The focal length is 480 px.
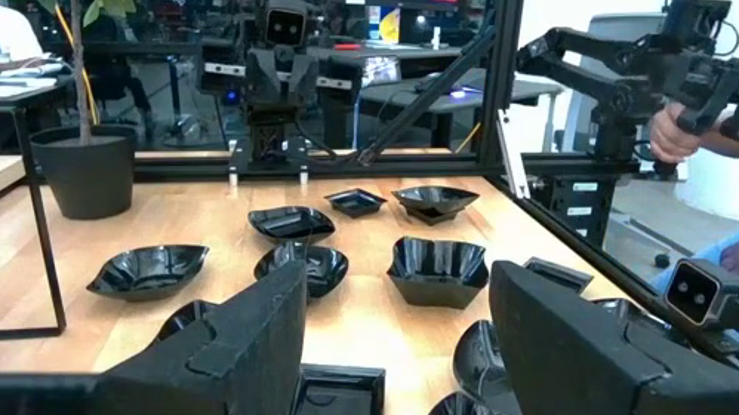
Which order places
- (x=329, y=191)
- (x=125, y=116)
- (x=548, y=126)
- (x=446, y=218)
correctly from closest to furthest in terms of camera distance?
(x=446, y=218)
(x=329, y=191)
(x=548, y=126)
(x=125, y=116)

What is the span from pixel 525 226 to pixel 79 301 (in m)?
0.511

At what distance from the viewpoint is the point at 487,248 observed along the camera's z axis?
0.563m

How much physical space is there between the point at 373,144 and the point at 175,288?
43.8cm

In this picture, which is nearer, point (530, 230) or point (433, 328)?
point (433, 328)

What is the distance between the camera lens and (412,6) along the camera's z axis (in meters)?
1.582

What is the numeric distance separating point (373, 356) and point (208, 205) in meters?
0.377

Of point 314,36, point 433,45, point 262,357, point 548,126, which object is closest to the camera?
point 262,357

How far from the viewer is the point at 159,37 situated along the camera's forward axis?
9.766ft

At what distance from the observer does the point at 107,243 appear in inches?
21.12

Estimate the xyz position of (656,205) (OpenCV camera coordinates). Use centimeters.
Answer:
(158.6, -1.3, 267.1)

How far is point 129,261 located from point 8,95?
5.183 ft

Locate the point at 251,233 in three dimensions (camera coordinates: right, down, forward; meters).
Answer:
(-0.144, 0.031, 0.578)

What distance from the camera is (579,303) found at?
0.272 ft

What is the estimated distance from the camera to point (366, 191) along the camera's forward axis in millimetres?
698

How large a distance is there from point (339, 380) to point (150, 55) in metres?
3.188

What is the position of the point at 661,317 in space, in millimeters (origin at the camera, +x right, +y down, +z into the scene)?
(262, 99, 435)

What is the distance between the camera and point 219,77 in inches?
21.23

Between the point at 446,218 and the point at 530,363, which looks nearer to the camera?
the point at 530,363

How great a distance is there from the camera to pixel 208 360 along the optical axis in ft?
0.200

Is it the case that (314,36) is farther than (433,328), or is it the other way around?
(314,36)

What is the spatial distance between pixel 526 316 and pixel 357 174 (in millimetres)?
710

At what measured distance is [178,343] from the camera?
0.215 ft
